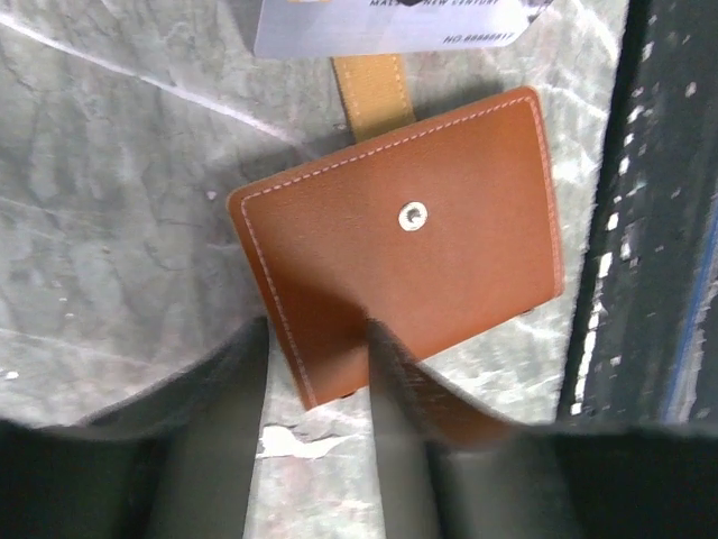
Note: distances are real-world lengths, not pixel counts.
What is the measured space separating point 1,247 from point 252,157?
0.232ft

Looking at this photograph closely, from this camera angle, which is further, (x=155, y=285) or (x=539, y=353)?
(x=539, y=353)

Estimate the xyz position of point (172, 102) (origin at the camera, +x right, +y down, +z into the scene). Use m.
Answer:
(-0.050, -0.045, 0.128)

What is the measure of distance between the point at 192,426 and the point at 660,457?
0.192ft

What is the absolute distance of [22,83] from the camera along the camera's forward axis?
4.50 inches

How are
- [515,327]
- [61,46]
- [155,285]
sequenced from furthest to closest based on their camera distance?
[515,327] > [155,285] > [61,46]

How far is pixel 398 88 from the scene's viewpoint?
0.150 m

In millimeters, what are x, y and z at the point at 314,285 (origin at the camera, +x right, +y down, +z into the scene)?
(-13, 5, 141)

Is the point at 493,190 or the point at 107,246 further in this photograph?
the point at 493,190

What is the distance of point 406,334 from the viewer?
0.522ft

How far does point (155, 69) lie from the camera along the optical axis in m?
0.125

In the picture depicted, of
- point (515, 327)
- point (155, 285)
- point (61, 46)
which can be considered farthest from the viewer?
point (515, 327)

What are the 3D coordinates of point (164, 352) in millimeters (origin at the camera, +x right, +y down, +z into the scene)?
(-60, 25, 146)

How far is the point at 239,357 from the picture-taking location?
0.105 metres

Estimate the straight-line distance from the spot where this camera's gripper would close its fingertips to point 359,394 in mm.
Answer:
43

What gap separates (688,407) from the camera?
252mm

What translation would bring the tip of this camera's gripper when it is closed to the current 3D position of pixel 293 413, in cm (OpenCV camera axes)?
(-1.0, 3.3, 2.1)

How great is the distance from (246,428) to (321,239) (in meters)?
0.056

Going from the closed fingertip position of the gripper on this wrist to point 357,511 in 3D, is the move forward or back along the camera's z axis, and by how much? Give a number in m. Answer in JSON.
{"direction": "forward", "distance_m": 0.045}

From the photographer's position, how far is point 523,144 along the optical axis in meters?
0.155

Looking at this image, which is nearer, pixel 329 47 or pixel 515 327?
pixel 329 47

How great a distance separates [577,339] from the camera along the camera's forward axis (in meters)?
0.215

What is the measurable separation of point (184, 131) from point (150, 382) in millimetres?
76

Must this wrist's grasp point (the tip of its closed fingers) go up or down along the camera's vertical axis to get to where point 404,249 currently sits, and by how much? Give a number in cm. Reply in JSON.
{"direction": "up", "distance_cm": 2.4}

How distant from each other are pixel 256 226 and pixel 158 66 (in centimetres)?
4.9

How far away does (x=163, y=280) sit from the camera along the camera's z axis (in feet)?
0.459

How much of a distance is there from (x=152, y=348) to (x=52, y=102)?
0.073m
